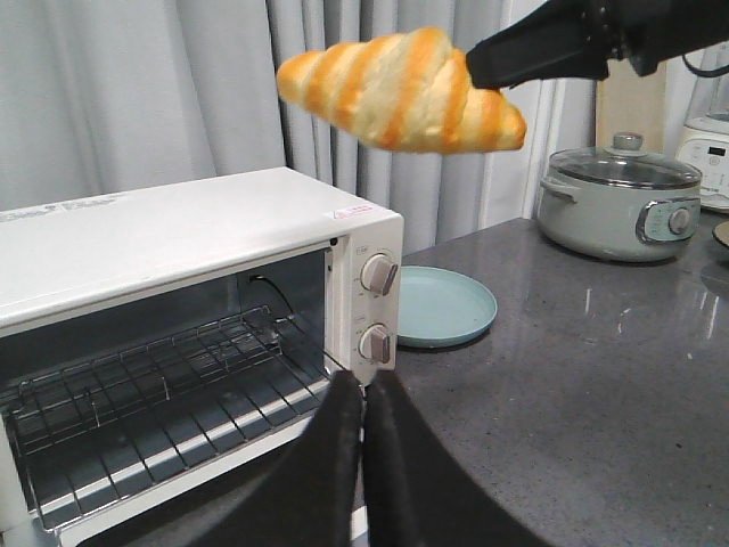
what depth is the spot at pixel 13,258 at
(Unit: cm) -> ~39.4 cm
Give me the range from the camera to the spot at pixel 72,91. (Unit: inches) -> ~22.2 in
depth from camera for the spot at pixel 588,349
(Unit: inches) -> ~26.8 in
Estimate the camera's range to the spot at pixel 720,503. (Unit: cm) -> ~47.0 cm
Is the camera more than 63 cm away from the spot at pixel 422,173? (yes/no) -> yes
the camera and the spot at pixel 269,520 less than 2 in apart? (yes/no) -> no
